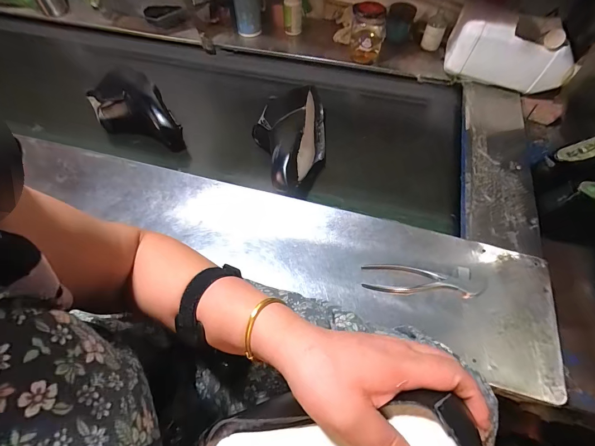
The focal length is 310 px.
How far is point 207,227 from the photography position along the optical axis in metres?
0.569

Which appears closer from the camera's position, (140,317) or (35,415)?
(35,415)

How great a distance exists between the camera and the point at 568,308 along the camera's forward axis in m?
0.560

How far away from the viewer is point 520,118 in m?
0.753

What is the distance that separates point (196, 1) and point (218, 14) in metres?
0.091

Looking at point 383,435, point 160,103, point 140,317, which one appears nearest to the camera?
point 383,435

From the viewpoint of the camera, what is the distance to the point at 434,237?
0.540 meters

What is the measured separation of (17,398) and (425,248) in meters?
0.518

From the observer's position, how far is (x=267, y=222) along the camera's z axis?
0.561 metres

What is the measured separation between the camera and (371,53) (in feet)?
2.780

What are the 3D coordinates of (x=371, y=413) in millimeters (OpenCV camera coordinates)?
(46, 118, 192)

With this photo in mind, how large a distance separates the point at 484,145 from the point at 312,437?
68.4 cm

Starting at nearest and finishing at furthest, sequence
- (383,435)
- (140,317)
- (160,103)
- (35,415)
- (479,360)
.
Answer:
(35,415), (383,435), (140,317), (479,360), (160,103)

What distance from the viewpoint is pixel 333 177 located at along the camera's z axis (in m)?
0.665

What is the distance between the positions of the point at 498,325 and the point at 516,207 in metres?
0.244

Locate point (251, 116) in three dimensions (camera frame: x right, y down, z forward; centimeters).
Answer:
(-12.1, -27.9, 81.5)

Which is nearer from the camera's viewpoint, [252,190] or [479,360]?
[479,360]

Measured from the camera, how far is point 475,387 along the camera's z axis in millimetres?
210

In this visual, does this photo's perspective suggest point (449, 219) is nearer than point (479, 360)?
No

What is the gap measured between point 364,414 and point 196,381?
0.245 m

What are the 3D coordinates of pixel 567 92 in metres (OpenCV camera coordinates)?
(0.639, -0.308, 0.737)

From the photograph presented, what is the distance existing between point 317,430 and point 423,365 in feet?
0.303

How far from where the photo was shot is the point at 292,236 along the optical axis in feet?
1.799
